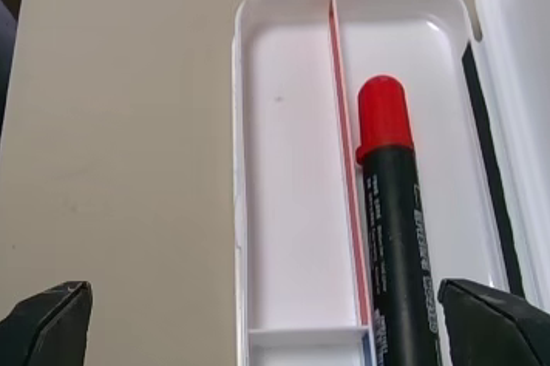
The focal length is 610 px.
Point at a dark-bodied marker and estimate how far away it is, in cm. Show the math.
Location: (402, 289)
Opposite edges: (370, 263), (427, 257)
Apparent size = √((427 - 370)² + (263 - 257)²) = 57 px
Physical size ≈ 1.7 cm
Distance = focal length × physical size / apparent size = 610 × 1.7 / 57 = 18.2 cm
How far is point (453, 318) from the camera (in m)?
0.116
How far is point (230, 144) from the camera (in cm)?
22.5
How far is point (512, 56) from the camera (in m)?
0.211
